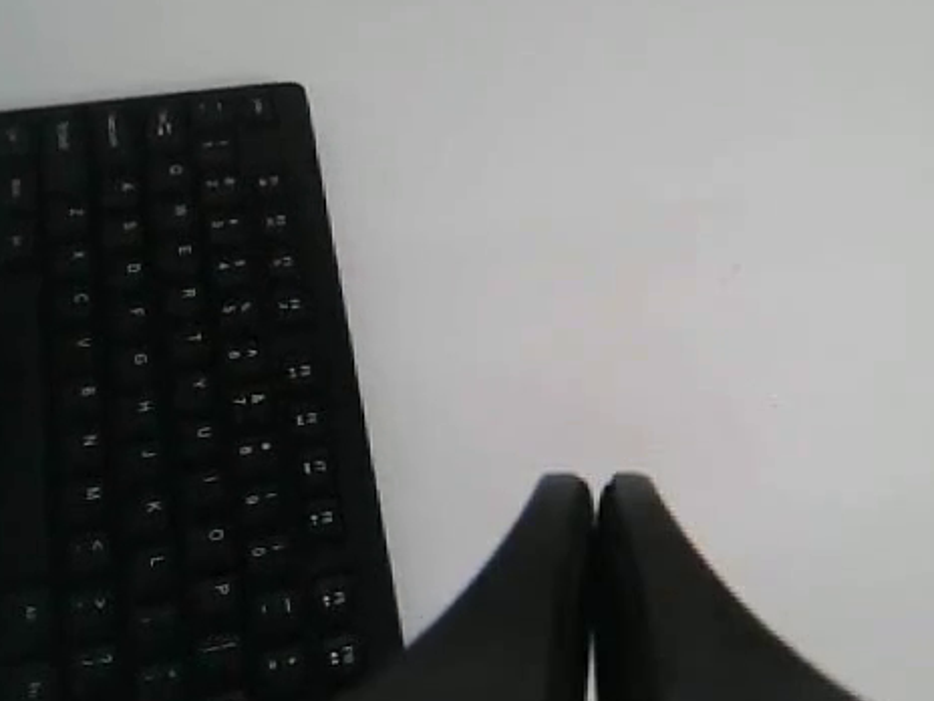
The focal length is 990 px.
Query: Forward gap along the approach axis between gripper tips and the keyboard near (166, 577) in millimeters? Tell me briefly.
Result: Close to 186 mm.
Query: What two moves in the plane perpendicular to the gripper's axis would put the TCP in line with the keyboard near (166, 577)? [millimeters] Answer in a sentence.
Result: It's 140 mm to the left and 125 mm down in the gripper's frame.
